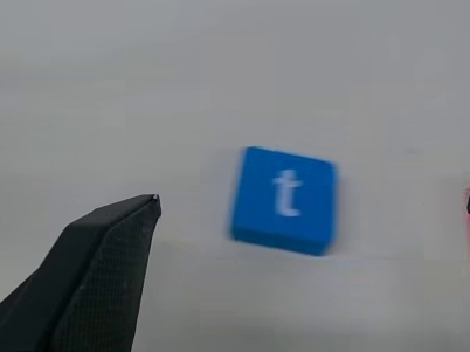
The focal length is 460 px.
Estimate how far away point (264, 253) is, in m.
0.137
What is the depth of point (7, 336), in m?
0.058
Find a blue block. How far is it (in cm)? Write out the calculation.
Position in the image: (287, 200)
Edges: (237, 192), (335, 210)
Size in pixels = √((335 - 237)² + (210 - 192)²) = 100 px
Actual size ≈ 3.0 cm
Distance = focal length · actual size / size in pixels = 460 · 3.0 / 100 = 13.8 cm
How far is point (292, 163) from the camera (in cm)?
14.9
